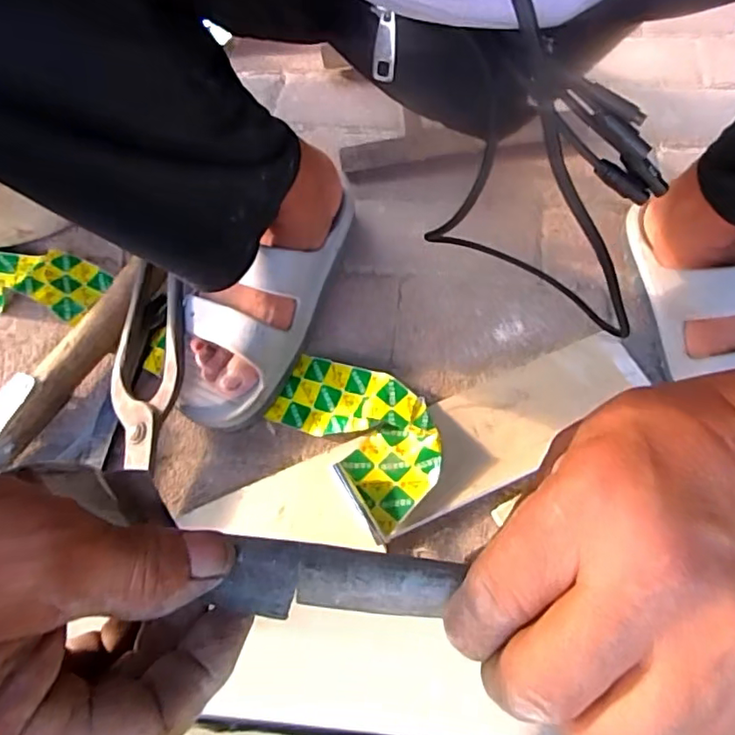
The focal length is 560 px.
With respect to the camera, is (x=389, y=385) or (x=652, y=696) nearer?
(x=652, y=696)

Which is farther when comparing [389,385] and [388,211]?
[388,211]

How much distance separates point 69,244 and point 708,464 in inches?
24.99

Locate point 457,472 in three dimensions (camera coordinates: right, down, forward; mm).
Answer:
(72, 84, 446)

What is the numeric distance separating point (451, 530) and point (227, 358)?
0.23 metres

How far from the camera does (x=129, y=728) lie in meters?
0.16

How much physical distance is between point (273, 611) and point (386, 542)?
0.759 ft

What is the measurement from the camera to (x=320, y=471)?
0.46m

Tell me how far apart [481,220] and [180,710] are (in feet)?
1.66

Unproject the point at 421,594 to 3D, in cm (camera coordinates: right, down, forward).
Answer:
(1.9, 7.9, 19.9)

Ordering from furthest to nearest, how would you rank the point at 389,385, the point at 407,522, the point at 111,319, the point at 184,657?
the point at 111,319
the point at 389,385
the point at 407,522
the point at 184,657

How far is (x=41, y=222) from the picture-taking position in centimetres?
58.6

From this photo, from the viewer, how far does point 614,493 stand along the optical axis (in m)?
0.14

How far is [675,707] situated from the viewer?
0.462ft

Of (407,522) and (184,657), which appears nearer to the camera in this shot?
(184,657)

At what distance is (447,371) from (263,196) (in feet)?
0.71

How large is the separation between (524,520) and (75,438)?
1.486ft

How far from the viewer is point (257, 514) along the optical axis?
1.485 ft

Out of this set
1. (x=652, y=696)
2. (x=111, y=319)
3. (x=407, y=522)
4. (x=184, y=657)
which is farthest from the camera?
(x=111, y=319)

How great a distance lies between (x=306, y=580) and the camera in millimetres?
204

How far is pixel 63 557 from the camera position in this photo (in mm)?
155

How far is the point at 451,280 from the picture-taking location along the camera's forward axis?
54.8 centimetres

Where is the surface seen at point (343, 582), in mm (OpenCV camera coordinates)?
(-8, 76, 203)
